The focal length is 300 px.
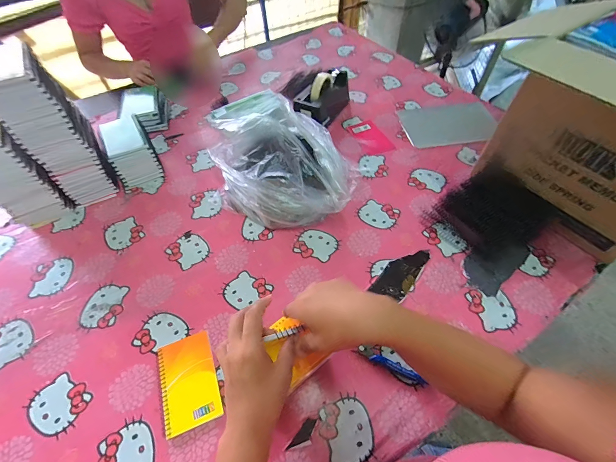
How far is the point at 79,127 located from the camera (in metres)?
0.586

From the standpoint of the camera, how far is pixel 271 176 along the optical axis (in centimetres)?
56.9

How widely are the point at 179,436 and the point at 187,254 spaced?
308mm

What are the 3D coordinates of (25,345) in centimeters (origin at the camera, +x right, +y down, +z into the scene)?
(-48.3, 19.5, 50.4)

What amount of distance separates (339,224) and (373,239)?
0.257 ft

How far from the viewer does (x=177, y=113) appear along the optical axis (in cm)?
87.3

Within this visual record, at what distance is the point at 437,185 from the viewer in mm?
687

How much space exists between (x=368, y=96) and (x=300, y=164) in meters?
0.517

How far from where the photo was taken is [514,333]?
1.608 feet

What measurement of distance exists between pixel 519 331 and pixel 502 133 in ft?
1.249

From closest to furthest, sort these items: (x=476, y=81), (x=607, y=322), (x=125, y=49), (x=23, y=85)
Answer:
(x=23, y=85)
(x=125, y=49)
(x=607, y=322)
(x=476, y=81)

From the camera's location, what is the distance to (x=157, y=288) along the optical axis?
0.556 m

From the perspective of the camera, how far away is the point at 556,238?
0.585 m

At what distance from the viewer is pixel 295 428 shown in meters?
0.423

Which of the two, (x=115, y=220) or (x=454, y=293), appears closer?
(x=454, y=293)

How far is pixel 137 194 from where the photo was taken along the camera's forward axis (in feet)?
2.283

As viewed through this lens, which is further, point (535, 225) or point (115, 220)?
point (115, 220)

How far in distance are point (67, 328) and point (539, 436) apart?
68.3 cm

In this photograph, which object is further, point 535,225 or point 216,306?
point 535,225

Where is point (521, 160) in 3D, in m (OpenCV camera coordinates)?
(0.421, -0.140, 0.584)

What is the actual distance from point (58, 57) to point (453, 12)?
2.101 meters

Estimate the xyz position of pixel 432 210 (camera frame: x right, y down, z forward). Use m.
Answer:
(0.271, -0.046, 0.641)

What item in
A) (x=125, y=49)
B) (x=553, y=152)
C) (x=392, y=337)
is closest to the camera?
(x=392, y=337)
